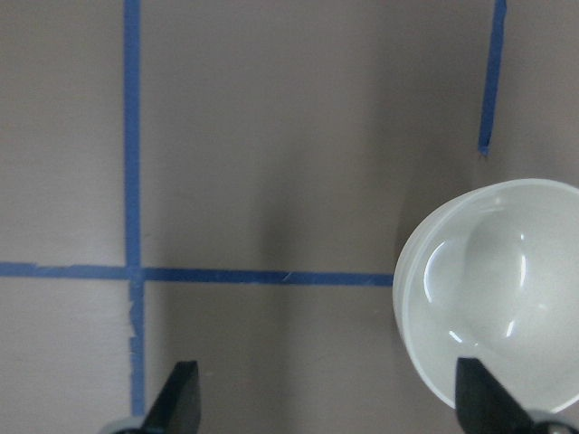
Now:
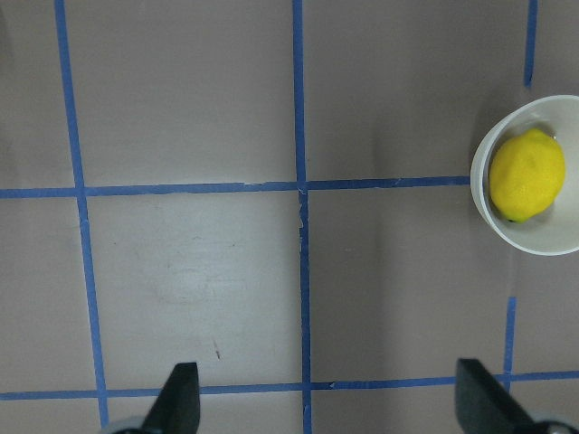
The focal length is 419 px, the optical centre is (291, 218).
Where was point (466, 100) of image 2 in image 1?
[396, 163]
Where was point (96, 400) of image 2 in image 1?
out of view
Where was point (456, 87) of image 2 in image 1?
[382, 142]
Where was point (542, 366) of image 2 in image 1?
out of view
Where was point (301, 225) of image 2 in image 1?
[133, 334]
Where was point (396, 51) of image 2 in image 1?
[294, 80]
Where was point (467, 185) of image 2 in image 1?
[390, 289]
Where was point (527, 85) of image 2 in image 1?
[484, 151]
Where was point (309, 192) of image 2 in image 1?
[147, 284]
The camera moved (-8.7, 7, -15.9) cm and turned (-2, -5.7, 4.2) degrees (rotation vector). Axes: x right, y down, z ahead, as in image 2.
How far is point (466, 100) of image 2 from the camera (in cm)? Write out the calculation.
Same point in image 1: (396, 163)
Lens distortion: small
Without the rotation = (396, 163) rotated by (2, 5.7, -4.2) degrees = (437, 137)
Disparity in y = 137 − 100 = 37 px
Pixels from centre = 137 − 218 = -81 px
Depth = (focal length × move down − pixels from centre × move ahead) / disparity = (419 × 7 − (-81) × (-15.9)) / 37 = (2933 − 1287.9) / 37 = 1645.1 / 37 = 44.5 cm
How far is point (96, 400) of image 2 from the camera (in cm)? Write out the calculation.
Same point in image 1: out of view, so can't triangulate
Depth ≈ 49.3 cm
